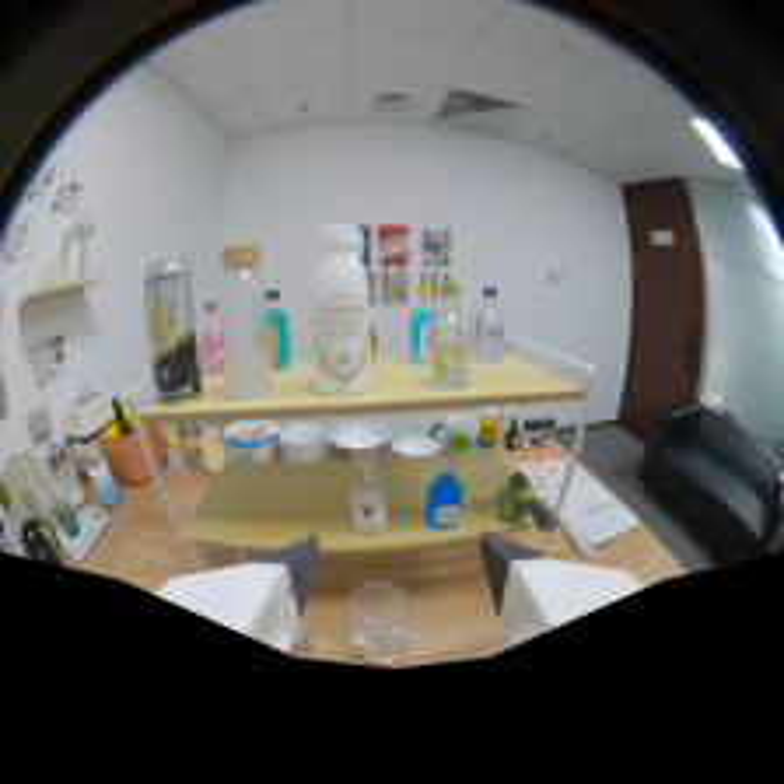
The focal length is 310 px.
If the gripper ignored the item closer to the image's top edge, which of the dark can-like bottle at 169,330 or the small red-labelled bottle at 369,505 would it pick?
1. the small red-labelled bottle 2. the dark can-like bottle
Answer: 1.
If a bug swapped left and right in a detector, which object would it wrongly call the right one, the blue bottle at 446,502 or the dark can-like bottle at 169,330?
1. the dark can-like bottle 2. the blue bottle
Answer: 1.
Pick the item nearer the photo's right edge: the blue bottle at 446,502 or the dark can-like bottle at 169,330?
1. the dark can-like bottle 2. the blue bottle
Answer: 2.
